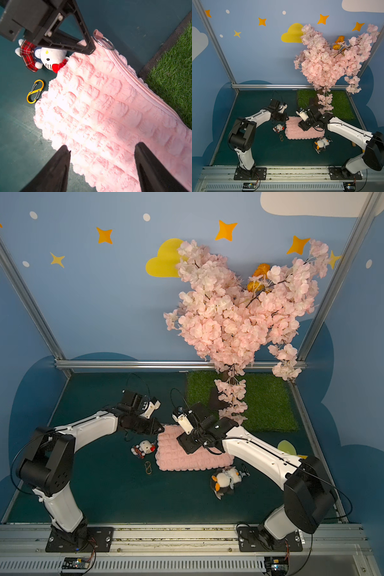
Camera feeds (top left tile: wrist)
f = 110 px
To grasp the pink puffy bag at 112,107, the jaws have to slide right.
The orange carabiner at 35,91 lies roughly 8 in from the fingertips.
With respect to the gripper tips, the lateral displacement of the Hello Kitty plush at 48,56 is 4 in to the left.
